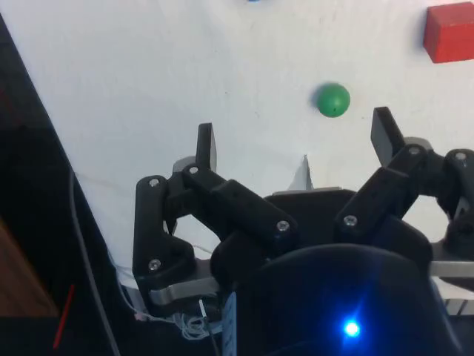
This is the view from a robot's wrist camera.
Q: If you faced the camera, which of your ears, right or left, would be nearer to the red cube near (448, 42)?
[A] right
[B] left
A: B
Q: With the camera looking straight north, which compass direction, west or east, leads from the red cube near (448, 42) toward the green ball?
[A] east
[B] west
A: B
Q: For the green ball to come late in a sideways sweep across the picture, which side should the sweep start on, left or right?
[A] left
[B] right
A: A
